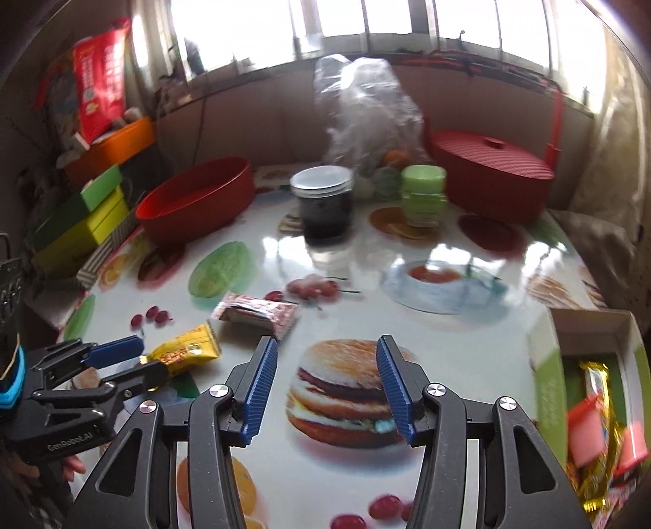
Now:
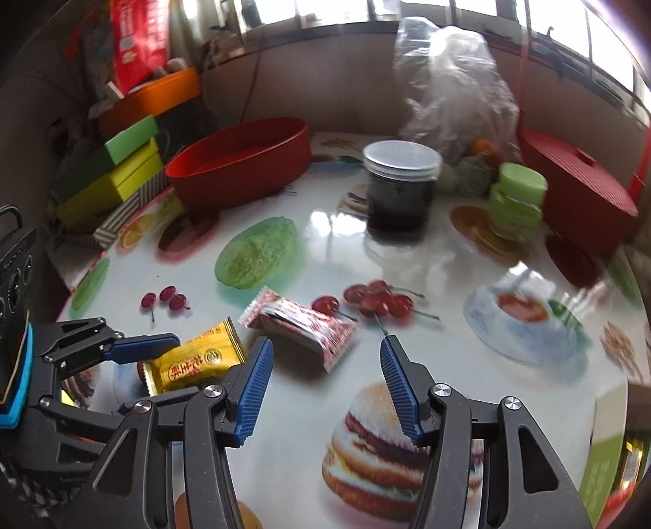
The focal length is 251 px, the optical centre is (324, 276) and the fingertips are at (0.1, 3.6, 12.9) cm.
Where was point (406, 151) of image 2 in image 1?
[324, 173]
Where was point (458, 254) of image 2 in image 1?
[376, 246]
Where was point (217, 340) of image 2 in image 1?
[198, 336]
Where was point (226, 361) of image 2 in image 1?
[206, 352]
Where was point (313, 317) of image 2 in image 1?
[264, 303]
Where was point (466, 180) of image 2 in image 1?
[382, 186]
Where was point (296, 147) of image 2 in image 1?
[242, 183]
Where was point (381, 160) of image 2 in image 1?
[304, 185]
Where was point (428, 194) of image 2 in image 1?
[345, 204]
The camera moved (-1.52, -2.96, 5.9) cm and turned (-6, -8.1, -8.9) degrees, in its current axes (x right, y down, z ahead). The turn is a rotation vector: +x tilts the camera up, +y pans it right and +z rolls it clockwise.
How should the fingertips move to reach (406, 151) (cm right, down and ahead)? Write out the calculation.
Match in image 1: (324, 173)
Lens distortion: too large to triangulate
Estimated depth ≈ 19.5 cm
Right of the camera ≈ 7.3 cm
Down from the camera ≈ -11.2 cm
Offset = (right, down, depth) − fingertips = (7.3, -11.2, 19.5) − (0.1, 3.6, 12.9) = (7.2, -14.8, 6.6) cm
Would the fingertips close on that exact spot? no
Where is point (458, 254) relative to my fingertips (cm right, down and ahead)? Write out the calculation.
Match in image 1: (376, 246)
Lens distortion: too large to triangulate
Estimated depth ≈ 18.7 cm
Right of the camera ≈ 11.1 cm
Down from the camera ≈ -1.9 cm
Offset = (right, down, depth) − fingertips = (11.1, -1.9, 18.7) − (0.1, 3.6, 12.9) = (11.0, -5.5, 5.8) cm
Would the fingertips close on that exact spot? no
